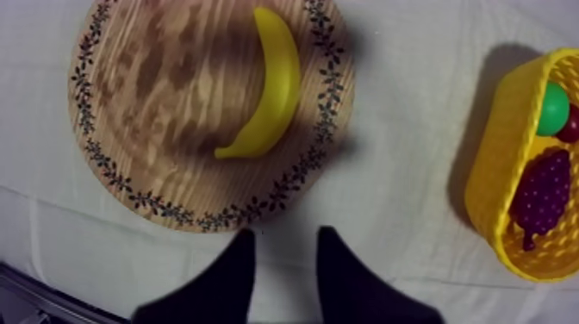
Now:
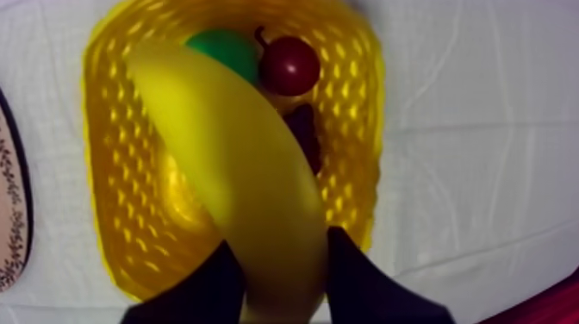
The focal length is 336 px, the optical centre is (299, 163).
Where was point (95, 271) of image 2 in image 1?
[365, 234]
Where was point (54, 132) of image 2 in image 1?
[393, 93]
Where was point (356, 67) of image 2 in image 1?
out of view
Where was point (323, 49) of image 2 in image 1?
out of view
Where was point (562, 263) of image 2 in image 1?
out of view
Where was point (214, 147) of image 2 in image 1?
out of view
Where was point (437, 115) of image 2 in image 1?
out of view
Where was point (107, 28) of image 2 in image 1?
[556, 57]
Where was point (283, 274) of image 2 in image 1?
out of view
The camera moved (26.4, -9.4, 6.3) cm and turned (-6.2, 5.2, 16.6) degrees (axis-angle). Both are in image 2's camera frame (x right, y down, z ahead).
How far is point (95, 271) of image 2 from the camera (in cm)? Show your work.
In image 1: (365, 234)
Lens distortion: too large to triangulate
Depth by eye ≈ 28.9 cm
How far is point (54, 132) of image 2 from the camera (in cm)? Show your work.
In image 1: (393, 93)
Lens distortion: too large to triangulate
Depth by eye ≈ 25.0 cm
